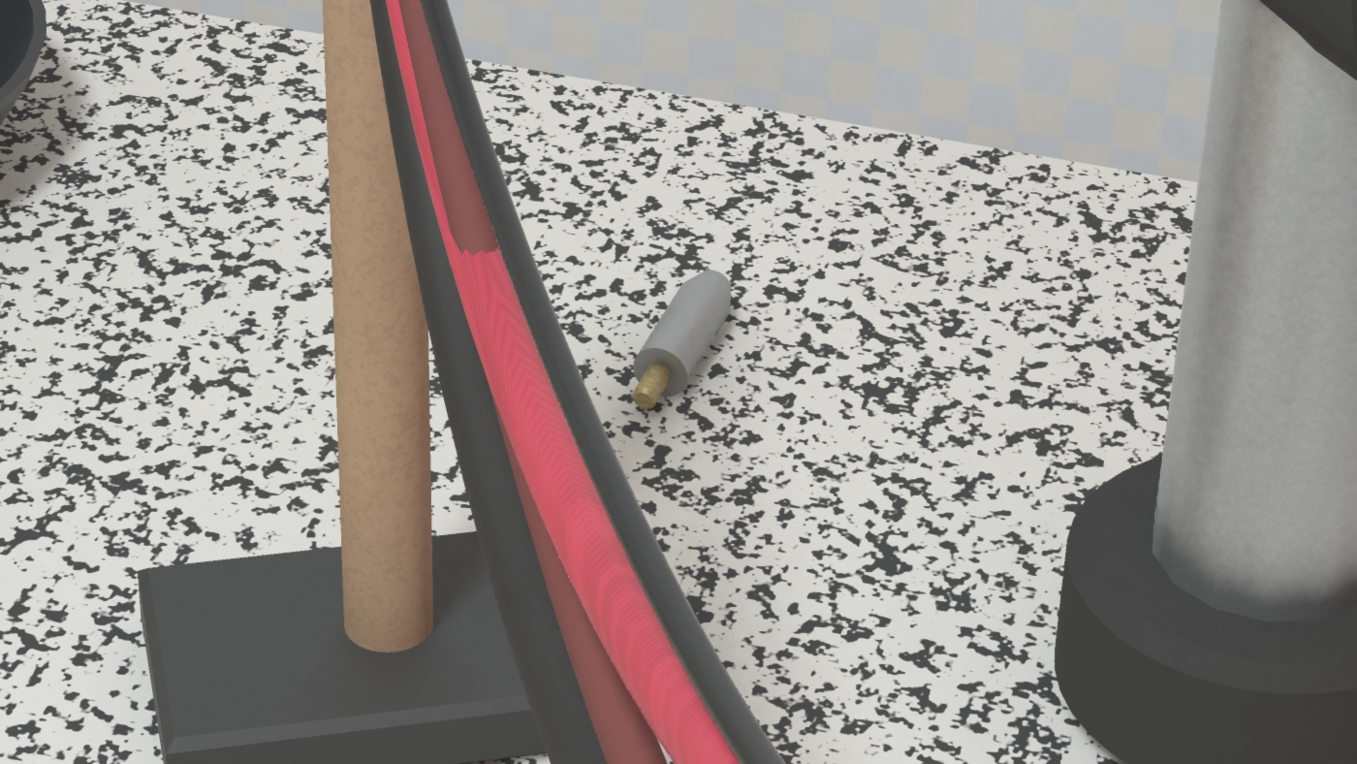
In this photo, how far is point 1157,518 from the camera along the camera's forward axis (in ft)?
2.215

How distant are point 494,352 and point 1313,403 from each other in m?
0.201

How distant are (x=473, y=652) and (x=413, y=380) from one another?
62 mm

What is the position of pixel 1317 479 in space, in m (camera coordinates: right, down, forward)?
(0.115, 0.017, 0.646)

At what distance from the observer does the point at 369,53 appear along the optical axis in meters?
0.606

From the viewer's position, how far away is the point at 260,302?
80.3 centimetres

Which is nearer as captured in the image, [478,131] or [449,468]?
[478,131]

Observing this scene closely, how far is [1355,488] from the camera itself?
650 mm

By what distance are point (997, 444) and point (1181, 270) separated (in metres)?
0.083

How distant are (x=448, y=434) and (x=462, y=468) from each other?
24.7 cm

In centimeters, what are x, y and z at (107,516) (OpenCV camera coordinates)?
(-11.7, 2.8, 73.8)

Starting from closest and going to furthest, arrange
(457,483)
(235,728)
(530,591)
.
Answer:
(530,591), (235,728), (457,483)

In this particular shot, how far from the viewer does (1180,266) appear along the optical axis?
2.706 feet

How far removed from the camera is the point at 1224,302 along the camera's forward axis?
2.079ft

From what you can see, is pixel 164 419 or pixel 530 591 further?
pixel 164 419

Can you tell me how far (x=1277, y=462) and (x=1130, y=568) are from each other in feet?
0.144

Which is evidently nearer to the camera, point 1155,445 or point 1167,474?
point 1167,474

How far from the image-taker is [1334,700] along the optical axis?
656 mm

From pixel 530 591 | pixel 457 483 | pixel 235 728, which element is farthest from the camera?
pixel 457 483

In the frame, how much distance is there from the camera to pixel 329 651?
68.1 cm

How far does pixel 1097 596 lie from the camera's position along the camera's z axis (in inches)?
26.47

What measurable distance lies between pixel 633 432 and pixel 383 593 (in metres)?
0.107

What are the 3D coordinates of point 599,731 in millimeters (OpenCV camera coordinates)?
(-9, 42, 433)
